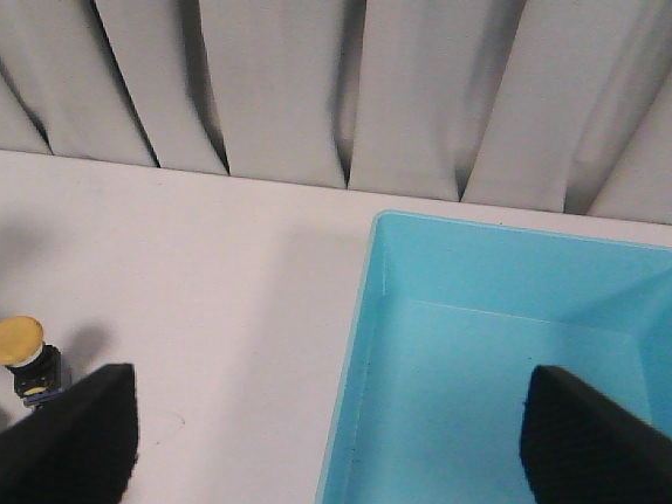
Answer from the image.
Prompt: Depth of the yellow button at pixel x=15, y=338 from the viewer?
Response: 15.4 inches.

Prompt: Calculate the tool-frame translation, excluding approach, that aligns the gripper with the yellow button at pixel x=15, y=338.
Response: Left by 8.5 inches and down by 4.4 inches.

